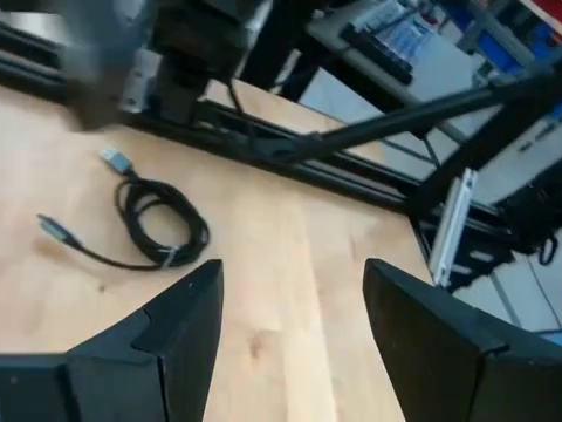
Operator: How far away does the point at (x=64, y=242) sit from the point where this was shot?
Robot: Approx. 26.6cm.
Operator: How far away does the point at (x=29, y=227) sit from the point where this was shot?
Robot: Approx. 27.1cm.
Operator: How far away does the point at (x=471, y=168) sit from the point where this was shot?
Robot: Approx. 48.3cm.
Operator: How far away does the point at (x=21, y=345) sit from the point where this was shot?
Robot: Approx. 22.5cm.
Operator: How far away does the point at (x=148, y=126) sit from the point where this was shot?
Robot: Approx. 38.3cm.
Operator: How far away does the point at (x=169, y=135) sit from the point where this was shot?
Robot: Approx. 39.5cm.
